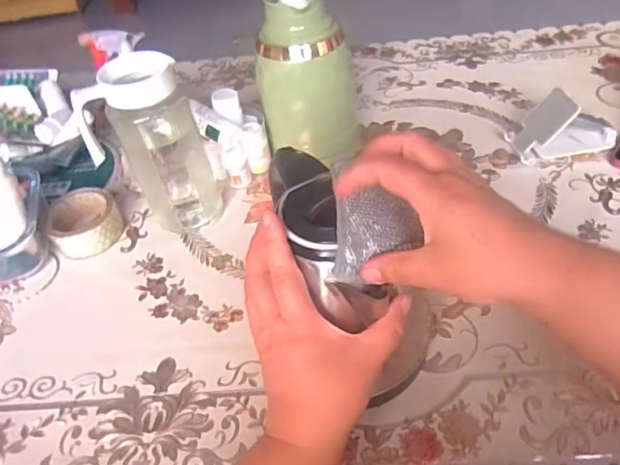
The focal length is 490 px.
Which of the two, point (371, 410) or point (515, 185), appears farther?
point (515, 185)

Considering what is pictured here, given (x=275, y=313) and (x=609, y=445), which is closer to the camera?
(x=275, y=313)

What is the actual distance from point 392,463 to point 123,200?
0.497m

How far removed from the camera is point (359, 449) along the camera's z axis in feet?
1.366

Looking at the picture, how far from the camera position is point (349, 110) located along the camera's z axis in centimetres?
66.4

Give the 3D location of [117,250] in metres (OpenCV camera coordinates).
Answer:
(-0.237, 0.023, 0.626)

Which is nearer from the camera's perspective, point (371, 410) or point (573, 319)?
point (573, 319)

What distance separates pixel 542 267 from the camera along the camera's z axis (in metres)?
0.259

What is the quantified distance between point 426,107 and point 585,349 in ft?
1.920

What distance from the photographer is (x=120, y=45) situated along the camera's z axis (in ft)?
2.225

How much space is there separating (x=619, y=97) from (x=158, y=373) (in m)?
0.752

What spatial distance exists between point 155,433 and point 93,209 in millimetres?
349

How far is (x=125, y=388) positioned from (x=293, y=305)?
0.806ft

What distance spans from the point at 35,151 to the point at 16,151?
22mm

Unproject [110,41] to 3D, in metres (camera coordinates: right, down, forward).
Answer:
(-0.263, -0.253, 0.671)

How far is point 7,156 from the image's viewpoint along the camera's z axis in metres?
0.671

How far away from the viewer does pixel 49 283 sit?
60.5 centimetres

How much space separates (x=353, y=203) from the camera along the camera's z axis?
34.0 centimetres

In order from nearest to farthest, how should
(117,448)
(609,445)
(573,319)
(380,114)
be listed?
(573,319) → (609,445) → (117,448) → (380,114)

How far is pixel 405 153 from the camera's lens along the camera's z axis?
0.326 meters

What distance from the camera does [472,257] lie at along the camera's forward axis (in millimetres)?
278

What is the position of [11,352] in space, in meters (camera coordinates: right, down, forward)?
(-0.314, 0.127, 0.543)

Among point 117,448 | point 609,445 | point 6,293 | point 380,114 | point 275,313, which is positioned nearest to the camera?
point 275,313
